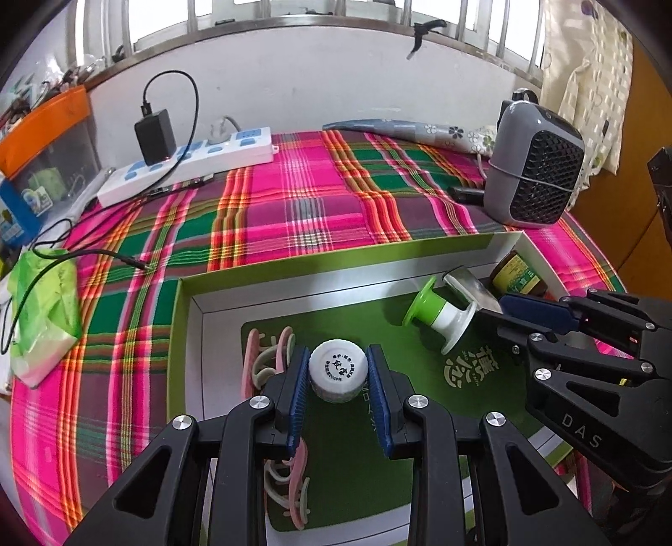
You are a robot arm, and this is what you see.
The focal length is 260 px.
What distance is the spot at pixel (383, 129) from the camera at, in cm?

33.6

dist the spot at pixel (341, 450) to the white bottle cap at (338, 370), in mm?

41

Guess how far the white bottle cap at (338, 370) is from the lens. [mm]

109

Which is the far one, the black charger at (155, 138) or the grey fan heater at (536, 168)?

black charger

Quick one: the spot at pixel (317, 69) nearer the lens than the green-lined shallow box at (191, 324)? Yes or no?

No

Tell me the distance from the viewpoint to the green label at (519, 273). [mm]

141

